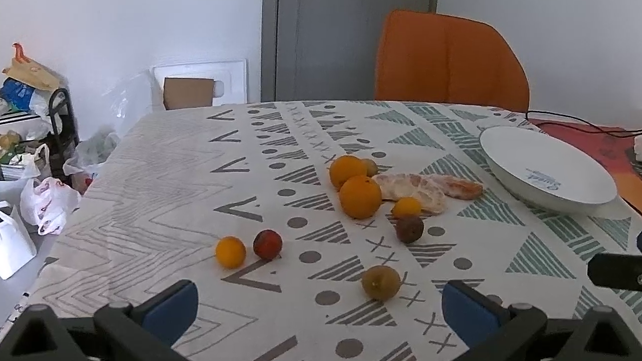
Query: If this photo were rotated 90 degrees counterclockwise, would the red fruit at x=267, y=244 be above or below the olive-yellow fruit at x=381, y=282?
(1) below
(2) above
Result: (1) below
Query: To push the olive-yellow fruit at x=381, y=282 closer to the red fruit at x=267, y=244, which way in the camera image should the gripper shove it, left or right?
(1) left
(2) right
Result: (1) left
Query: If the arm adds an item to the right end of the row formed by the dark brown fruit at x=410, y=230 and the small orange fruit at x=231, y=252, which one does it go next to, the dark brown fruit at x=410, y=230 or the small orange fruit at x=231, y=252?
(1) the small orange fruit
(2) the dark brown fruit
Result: (2) the dark brown fruit
